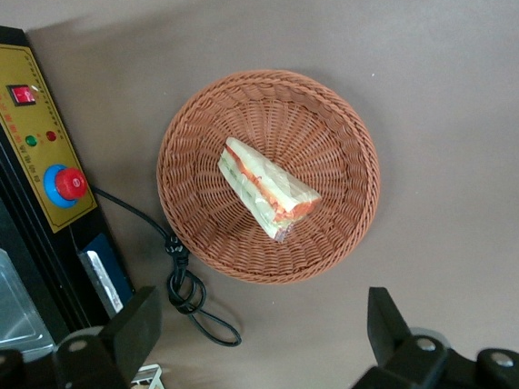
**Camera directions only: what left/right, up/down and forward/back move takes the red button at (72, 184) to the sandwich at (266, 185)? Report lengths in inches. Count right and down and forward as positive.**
(10.5, 0.1, -2.2)

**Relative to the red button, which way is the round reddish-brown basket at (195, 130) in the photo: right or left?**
right

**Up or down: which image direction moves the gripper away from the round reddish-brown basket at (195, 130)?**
down

